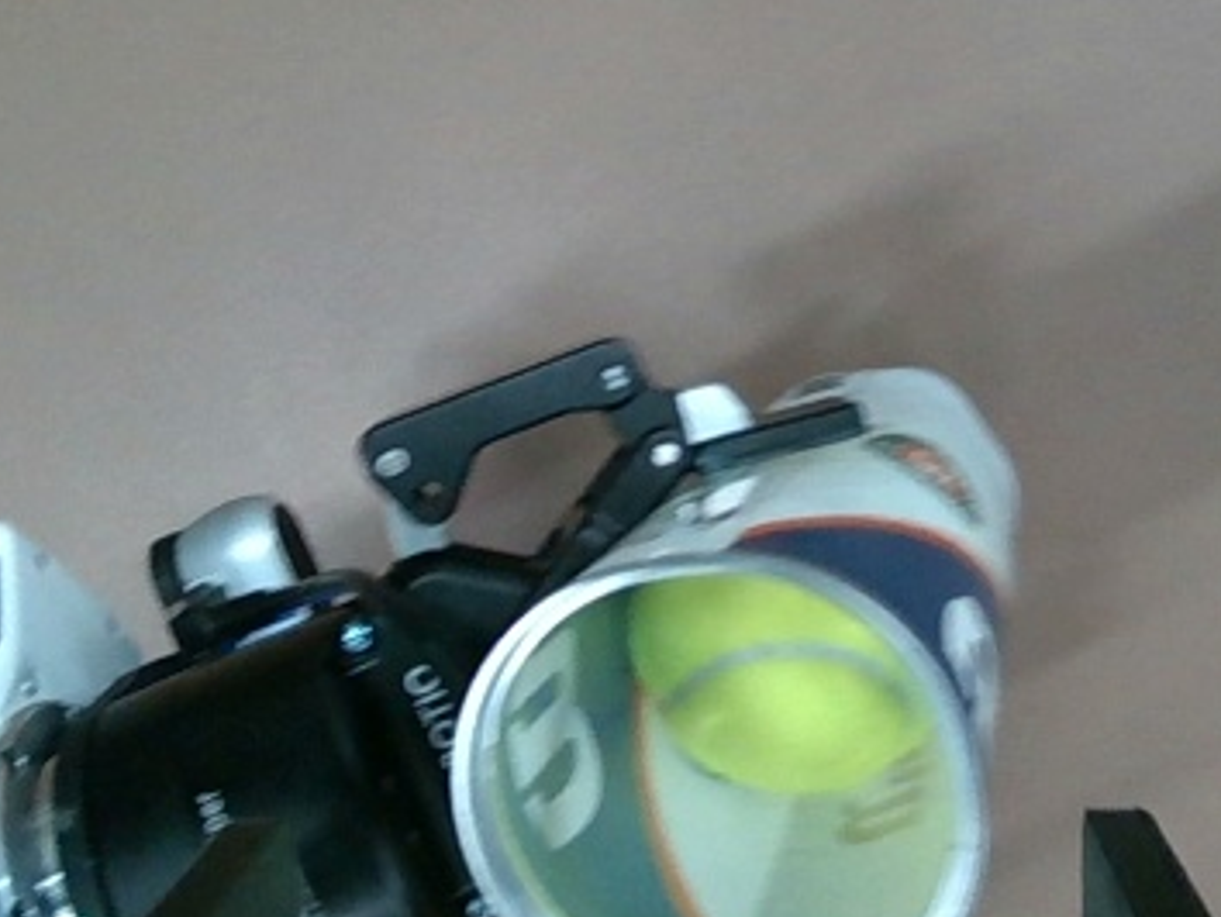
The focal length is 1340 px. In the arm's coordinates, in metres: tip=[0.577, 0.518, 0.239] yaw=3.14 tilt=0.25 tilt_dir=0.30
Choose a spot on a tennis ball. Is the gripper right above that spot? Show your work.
Tennis ball: at (781, 684)
Where the gripper would land: (823, 599)
Gap right in the picture ≈ -0.009 m
Gap up in the picture ≈ -0.019 m
Picture right, in the arm's axes = (cos(yaw), sin(yaw)) = (cos(3.14), sin(3.14)) = (-1.000, 0.002)
Picture up, in the arm's axes = (-sin(yaw), cos(yaw)) = (-0.002, -1.000)
Move = gap right × picture right + gap up × picture up = -0.009 × (-1.000, 0.002) + (-0.019) × (-0.002, -1.000) = (0.009, 0.019) m
Target = tip + move = (0.577, 0.518) + (0.009, 0.019) = (0.586, 0.537) m
Distance to move = √(0.009² + 0.019²) = 0.021 m
Lined up (within 0.02 m)? 0.021 ≥ 0.02, so no
